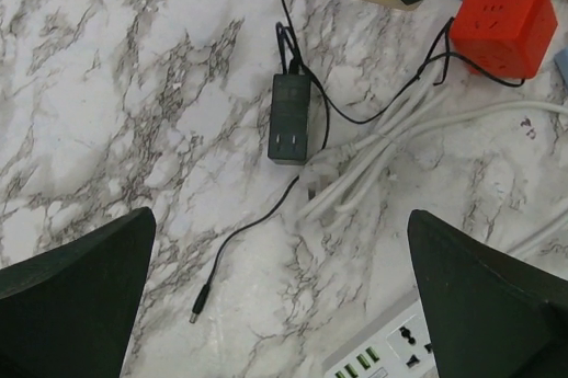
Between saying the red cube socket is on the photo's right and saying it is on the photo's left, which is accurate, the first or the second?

the first

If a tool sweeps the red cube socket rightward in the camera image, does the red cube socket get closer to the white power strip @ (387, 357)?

no

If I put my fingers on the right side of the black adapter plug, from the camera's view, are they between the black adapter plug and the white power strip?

yes

